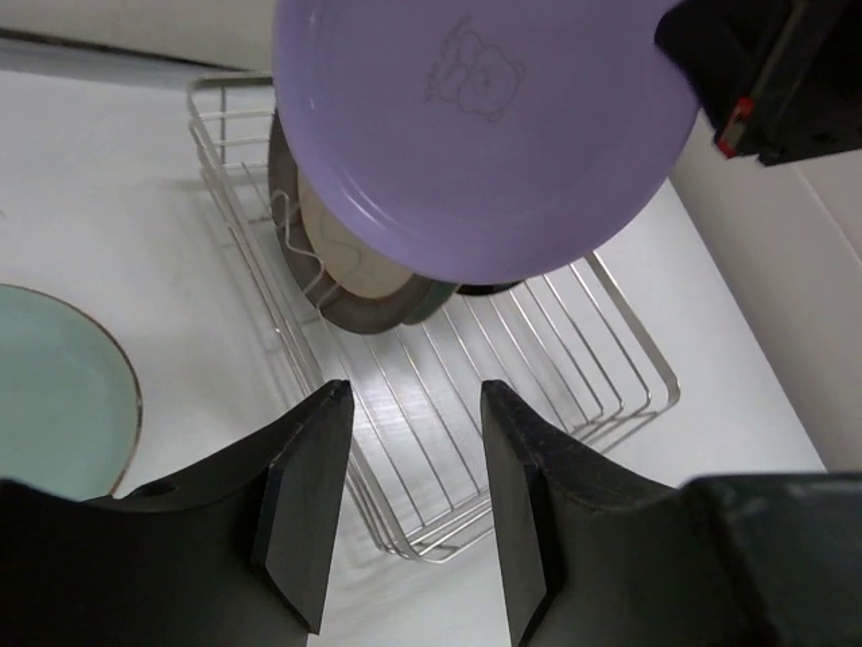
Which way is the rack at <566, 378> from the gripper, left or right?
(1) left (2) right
(2)

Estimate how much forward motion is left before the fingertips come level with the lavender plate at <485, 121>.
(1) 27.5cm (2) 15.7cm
(2)

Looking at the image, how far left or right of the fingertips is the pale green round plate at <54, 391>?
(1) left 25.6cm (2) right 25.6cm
(1)

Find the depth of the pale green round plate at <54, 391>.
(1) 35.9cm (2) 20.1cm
(1)

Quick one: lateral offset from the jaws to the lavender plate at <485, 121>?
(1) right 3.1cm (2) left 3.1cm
(1)

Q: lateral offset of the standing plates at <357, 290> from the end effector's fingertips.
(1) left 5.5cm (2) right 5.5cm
(1)

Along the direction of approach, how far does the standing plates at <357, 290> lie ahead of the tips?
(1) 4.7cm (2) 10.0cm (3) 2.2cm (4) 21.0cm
(4)

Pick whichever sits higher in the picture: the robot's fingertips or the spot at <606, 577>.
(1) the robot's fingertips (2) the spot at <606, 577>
(1)

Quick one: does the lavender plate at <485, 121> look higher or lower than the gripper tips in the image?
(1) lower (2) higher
(2)

